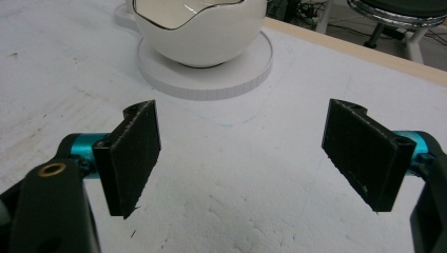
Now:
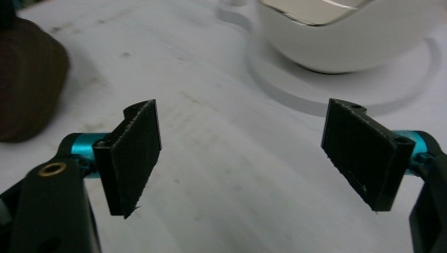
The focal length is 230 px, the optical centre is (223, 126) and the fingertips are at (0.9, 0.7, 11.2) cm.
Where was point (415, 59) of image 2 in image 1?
[260, 47]
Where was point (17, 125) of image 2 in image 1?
out of view
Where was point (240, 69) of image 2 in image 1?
[131, 66]
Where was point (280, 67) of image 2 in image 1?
[163, 65]
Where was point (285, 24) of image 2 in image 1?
[152, 28]
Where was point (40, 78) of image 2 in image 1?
out of view
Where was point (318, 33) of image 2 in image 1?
[175, 35]
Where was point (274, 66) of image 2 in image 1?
[158, 64]
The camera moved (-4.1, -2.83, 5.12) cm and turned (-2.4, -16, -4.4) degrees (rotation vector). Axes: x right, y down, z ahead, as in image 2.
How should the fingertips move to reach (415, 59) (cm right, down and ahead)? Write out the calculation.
In image 1: (260, 47)
Lens distortion: small
Corrected for the turn = (260, 47) rotated by (2.4, 16, 4.4) degrees = (339, 34)
Shift in x = 339 − 415 = -76 px
Pixels from centre = 339 − 223 = 116 px
Depth = (focal length × move right − pixels from centre × move ahead) / shift = (230 × (-4.1) − 116 × 5.12) / (-76) = (-943 − 593.92) / (-76) = -1536.92 / (-76) = 20.2 cm
Right of the camera ≈ 17.1 cm
Down from the camera ≈ -6.0 cm
Offset = (right, down, depth) − fingertips = (17.1, -6.0, 20.2) − (0.9, 0.7, 11.2) = (16.2, -6.7, 9.0) cm
Would closing now pinch that exact spot? no
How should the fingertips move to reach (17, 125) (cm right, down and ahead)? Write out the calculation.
In image 1: out of view, so can't triangulate
Estimated depth ≈ 19.1 cm
Right of the camera ≈ -17.3 cm
Down from the camera ≈ 0.0 cm
Offset = (right, down, depth) − fingertips = (-17.3, 0.0, 19.1) − (0.9, 0.7, 11.2) = (-18.2, -0.7, 7.9) cm
Would closing now pinch that exact spot? no
